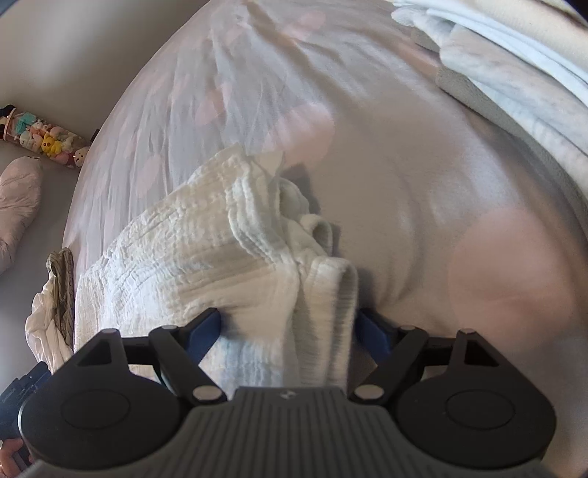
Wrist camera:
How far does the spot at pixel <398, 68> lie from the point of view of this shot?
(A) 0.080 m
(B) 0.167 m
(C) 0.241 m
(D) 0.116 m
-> (B)
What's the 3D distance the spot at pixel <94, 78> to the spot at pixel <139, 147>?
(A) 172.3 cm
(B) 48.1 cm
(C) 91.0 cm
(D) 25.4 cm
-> (A)
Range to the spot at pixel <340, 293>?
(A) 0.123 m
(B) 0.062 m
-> (A)
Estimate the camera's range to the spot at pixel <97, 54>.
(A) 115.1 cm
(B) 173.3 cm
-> (A)
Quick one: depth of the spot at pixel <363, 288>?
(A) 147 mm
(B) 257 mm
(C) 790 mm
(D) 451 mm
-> (A)
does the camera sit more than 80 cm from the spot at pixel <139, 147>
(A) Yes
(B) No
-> (B)
